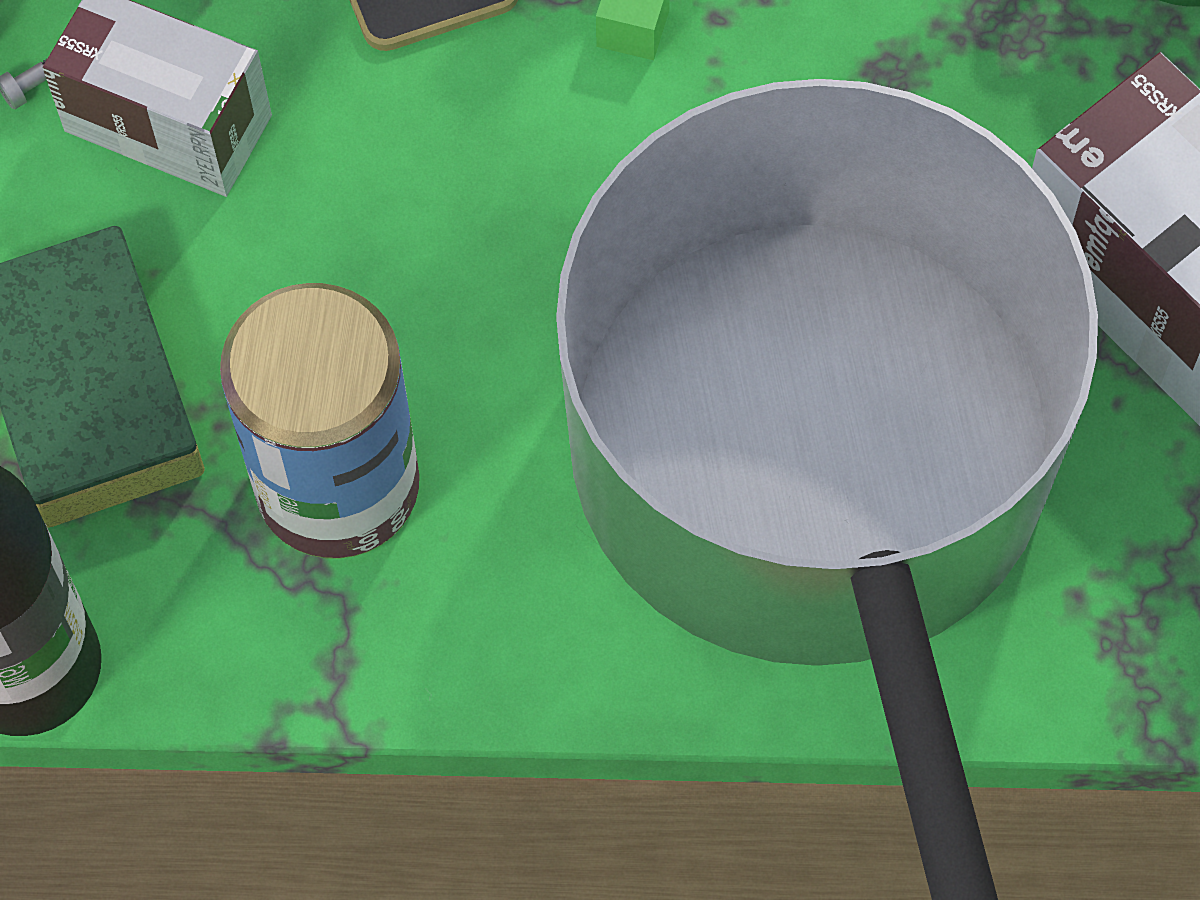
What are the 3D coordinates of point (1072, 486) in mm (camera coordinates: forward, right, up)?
(1254, 189, -15)

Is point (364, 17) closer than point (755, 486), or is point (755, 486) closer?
point (755, 486)

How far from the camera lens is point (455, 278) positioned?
1.293 metres

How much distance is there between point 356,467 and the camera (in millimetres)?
1164

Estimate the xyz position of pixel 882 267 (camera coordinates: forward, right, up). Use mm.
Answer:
(1288, 116, 75)

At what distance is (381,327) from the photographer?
1.150 meters

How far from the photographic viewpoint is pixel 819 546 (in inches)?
48.86

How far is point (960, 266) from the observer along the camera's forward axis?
4.195 feet

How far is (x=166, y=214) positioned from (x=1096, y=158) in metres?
0.384

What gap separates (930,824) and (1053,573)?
20.4cm

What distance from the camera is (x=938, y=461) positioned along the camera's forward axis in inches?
49.39

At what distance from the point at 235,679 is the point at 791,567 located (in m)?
0.241

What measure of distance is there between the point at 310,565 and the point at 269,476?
0.254ft

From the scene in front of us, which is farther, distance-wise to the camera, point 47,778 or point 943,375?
point 47,778

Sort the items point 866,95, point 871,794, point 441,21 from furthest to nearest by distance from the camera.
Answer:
point 871,794
point 441,21
point 866,95

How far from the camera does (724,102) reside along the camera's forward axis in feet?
3.913

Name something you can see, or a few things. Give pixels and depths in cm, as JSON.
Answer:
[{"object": "can", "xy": [322, 418], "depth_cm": 113.6}, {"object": "pot", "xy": [828, 392], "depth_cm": 126.7}]

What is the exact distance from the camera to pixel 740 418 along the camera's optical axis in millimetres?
1263
